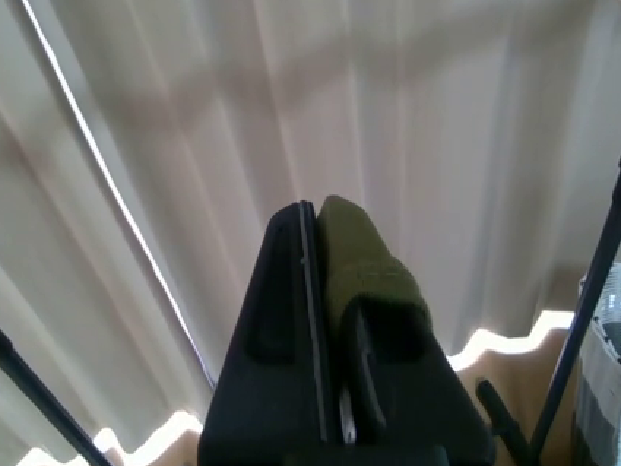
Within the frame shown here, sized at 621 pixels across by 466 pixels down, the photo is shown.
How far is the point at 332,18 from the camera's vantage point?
0.620 m

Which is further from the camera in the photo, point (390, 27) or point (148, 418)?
point (148, 418)

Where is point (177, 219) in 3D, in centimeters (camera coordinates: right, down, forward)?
(-22.4, -2.3, 78.4)

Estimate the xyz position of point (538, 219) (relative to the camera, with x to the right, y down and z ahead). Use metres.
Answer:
(0.442, -0.026, 0.961)

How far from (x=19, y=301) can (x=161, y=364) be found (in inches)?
13.87

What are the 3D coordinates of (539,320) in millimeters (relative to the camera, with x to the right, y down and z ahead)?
(554, 214, 1193)

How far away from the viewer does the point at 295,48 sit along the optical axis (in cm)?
65.0

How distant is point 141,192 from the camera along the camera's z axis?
2.322 feet

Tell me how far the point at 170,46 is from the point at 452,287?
0.732 m

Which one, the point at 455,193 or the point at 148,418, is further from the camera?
the point at 148,418

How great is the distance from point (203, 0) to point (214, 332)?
634 mm

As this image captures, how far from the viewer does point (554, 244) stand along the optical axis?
102.3 centimetres

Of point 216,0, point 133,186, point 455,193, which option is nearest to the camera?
point 216,0

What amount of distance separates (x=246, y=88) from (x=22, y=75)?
0.283 m

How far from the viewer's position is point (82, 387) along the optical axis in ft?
3.195

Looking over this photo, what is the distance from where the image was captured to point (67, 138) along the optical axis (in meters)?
0.625

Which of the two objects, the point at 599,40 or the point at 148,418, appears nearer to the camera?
the point at 599,40

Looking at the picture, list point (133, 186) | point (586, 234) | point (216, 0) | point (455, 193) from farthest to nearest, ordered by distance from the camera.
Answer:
point (586, 234)
point (455, 193)
point (133, 186)
point (216, 0)

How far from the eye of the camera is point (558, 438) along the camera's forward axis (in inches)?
39.93

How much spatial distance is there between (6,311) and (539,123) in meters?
0.981

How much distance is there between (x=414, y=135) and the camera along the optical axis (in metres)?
0.785

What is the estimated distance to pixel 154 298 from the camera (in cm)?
85.3

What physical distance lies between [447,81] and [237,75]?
0.317 metres
